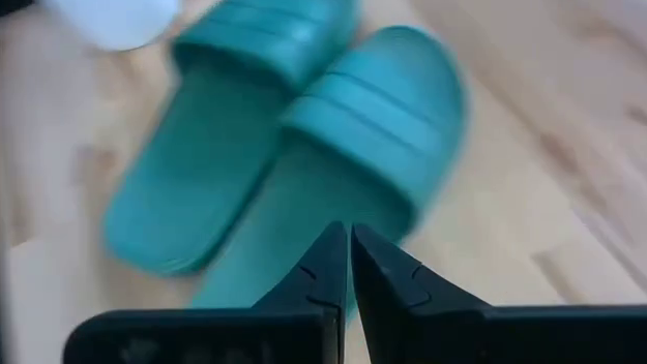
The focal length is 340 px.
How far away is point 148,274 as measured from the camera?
0.750ft

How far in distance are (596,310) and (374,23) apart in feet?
0.943

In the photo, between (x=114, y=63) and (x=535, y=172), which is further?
(x=114, y=63)

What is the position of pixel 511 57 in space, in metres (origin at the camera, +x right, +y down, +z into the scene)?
(0.146, -0.097, 0.259)

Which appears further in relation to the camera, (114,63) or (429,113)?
(114,63)

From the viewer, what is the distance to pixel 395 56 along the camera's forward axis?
23.6 centimetres

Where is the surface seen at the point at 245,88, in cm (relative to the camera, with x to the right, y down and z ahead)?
(-5.3, -6.4, 22.9)

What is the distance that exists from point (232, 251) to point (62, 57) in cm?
26.7

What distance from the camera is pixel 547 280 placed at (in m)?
0.204

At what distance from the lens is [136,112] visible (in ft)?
0.912

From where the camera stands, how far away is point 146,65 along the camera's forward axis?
0.966ft

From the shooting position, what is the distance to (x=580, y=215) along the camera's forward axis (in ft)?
0.706

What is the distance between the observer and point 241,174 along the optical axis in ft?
0.722

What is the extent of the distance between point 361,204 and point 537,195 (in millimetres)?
122

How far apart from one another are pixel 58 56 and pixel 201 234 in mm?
250

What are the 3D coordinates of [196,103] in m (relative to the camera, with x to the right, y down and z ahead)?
(-0.091, -0.056, 0.239)

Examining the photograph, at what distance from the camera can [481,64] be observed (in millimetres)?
259

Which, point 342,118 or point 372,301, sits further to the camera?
point 342,118

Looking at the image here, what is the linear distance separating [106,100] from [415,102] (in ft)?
0.844

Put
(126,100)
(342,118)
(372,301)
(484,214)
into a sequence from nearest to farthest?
(372,301), (342,118), (484,214), (126,100)

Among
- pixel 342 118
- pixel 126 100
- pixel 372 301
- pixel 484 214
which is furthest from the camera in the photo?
pixel 126 100

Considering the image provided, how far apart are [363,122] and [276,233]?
3.30 inches

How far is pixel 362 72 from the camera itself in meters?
0.204
